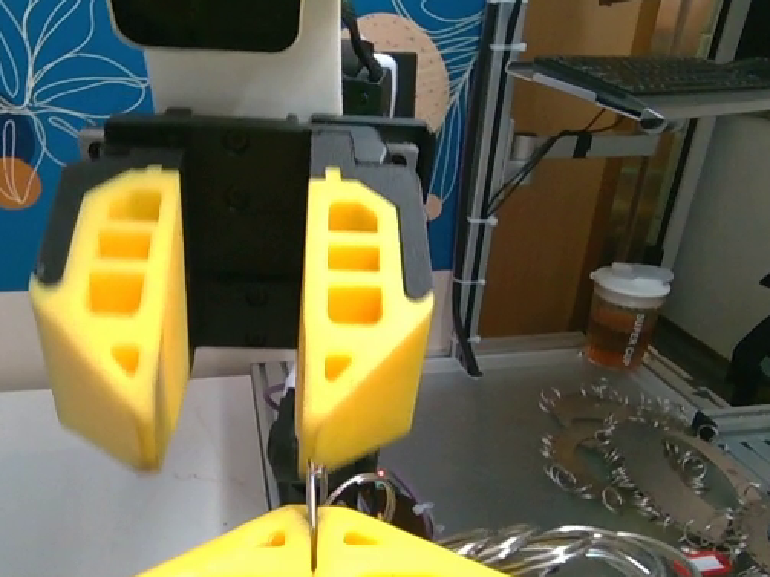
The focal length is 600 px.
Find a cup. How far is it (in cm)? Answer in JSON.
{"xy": [631, 291], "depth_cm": 76.8}
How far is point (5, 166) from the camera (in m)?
0.677
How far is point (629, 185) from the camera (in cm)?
106.2
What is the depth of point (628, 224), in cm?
109.7
